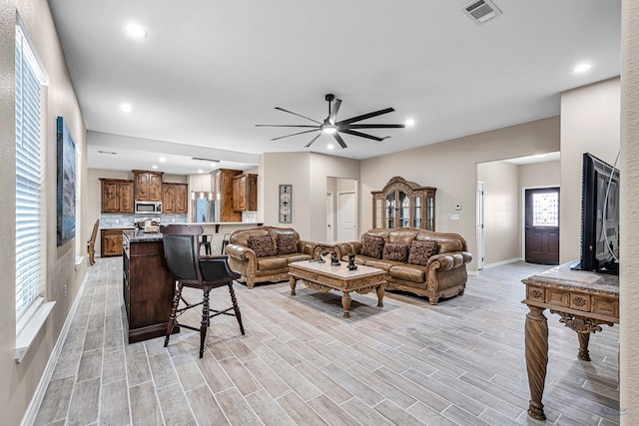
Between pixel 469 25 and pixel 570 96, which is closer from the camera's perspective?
pixel 469 25

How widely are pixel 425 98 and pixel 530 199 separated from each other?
5500 mm

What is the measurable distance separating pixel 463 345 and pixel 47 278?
137 inches

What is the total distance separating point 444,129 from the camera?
18.0 ft

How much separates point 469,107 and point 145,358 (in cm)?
492

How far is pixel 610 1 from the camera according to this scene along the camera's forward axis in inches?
87.7

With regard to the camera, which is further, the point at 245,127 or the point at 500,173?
the point at 500,173

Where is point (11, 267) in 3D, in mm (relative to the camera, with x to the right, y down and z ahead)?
(-1524, 272, 1501)

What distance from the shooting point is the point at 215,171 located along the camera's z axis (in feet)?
29.3

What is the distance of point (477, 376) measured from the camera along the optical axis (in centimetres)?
227

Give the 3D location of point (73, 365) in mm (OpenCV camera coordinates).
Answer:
(-1978, 1228, 2438)

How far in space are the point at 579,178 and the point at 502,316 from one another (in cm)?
189

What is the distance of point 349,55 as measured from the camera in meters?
3.00

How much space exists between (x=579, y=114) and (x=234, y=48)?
4.04 metres

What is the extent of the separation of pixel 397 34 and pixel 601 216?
2049 mm

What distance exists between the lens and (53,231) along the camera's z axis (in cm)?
249

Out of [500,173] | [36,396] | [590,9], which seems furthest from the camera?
[500,173]

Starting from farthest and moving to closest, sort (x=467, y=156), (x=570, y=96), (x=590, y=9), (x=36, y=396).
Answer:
(x=467, y=156)
(x=570, y=96)
(x=590, y=9)
(x=36, y=396)

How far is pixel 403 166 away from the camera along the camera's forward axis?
283 inches

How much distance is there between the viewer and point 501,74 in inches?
133

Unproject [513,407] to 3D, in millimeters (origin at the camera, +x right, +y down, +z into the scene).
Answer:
(1222, 1226, 1909)

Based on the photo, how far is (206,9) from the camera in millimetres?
2334

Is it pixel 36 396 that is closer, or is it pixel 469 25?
pixel 36 396
